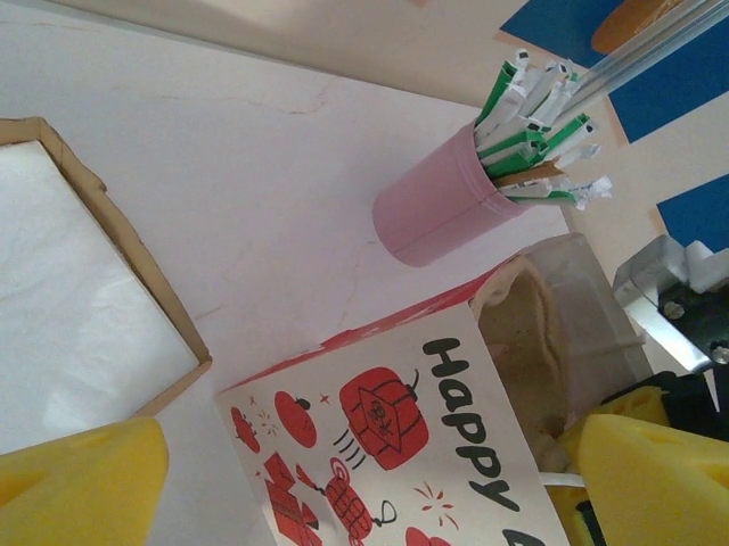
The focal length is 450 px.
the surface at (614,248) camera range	765 millimeters.
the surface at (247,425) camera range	318 millimeters.
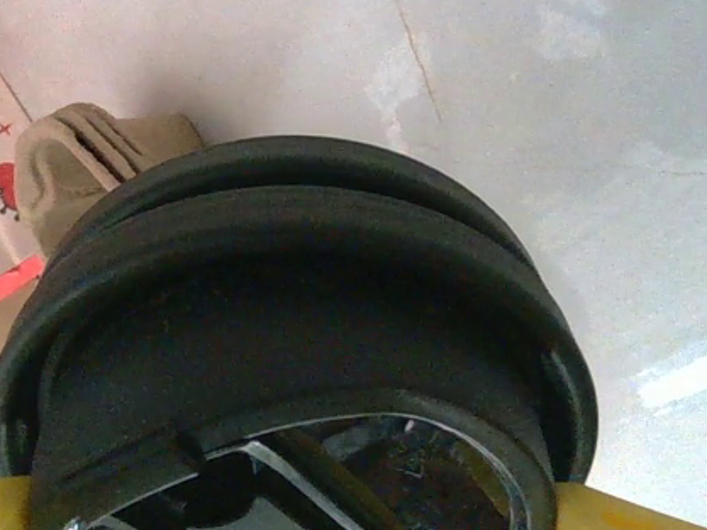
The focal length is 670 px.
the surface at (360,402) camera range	67 millimeters.
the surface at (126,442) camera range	66 millimeters.
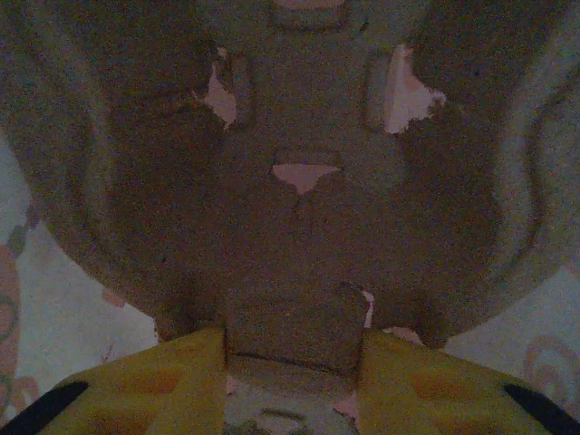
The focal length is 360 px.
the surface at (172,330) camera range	83 millimeters.
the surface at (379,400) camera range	71 millimeters.
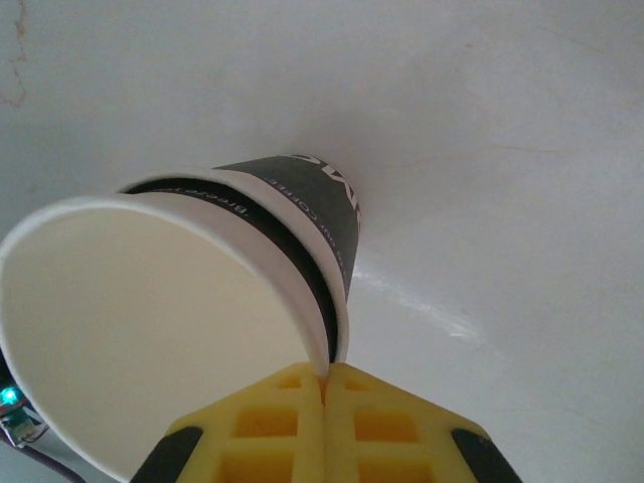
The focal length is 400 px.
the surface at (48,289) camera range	103 millimeters.
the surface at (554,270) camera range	193 millimeters.
